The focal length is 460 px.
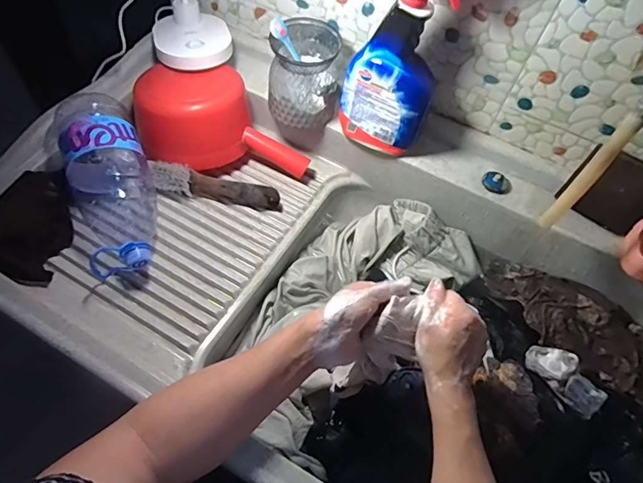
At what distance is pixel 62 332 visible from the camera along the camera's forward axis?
0.51 m

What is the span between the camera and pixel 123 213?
581mm

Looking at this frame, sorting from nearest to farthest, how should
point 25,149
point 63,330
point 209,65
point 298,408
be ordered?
point 63,330 → point 298,408 → point 25,149 → point 209,65

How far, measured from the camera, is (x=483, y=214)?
0.70 metres

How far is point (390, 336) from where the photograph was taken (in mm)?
500

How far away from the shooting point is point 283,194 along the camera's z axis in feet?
2.34

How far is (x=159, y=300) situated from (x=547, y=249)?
55.7cm

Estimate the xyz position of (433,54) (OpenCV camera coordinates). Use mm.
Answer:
(157, -261, 645)

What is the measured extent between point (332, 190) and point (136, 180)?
30.6cm

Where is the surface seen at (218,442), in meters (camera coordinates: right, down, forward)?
(-0.097, 0.188, 0.425)

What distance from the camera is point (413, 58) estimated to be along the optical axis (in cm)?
59.3

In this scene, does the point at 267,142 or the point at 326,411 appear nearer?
the point at 326,411

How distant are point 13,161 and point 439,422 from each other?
0.64 meters

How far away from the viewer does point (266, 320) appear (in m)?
0.64

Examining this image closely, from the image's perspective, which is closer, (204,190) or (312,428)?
(312,428)

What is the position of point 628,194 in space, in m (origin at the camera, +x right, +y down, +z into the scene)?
(0.409, -0.063, 0.622)

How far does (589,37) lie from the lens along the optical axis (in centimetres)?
53.9

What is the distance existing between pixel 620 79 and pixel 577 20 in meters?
0.09

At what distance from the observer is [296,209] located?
2.308 ft

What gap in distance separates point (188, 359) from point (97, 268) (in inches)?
6.51

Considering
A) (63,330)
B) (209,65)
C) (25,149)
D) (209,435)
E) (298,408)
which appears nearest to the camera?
(209,435)

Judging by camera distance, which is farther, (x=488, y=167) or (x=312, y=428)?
(x=488, y=167)

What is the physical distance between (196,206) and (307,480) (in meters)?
0.41
